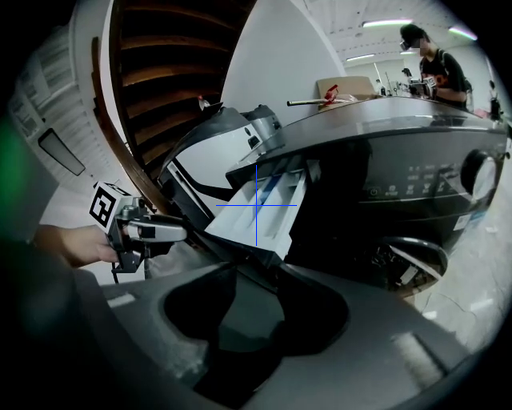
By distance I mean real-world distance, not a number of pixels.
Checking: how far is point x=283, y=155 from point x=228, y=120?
49 cm

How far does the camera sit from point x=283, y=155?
17 cm

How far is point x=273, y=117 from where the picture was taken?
108 cm

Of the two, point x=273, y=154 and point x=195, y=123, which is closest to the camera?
point x=273, y=154

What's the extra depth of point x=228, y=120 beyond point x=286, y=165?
33 cm

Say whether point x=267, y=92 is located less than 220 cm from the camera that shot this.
yes

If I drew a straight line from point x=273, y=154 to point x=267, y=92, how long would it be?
157 cm

